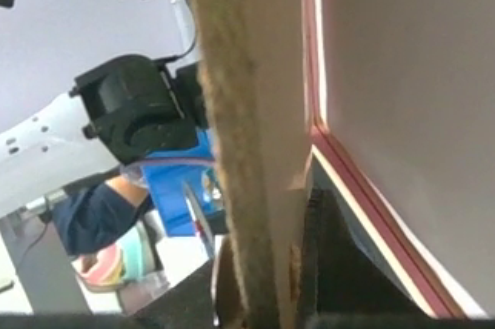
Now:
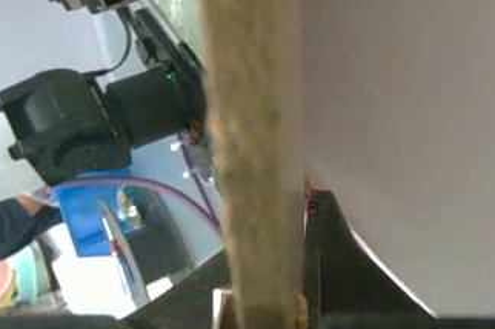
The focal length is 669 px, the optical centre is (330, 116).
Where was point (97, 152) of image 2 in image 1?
[164, 132]
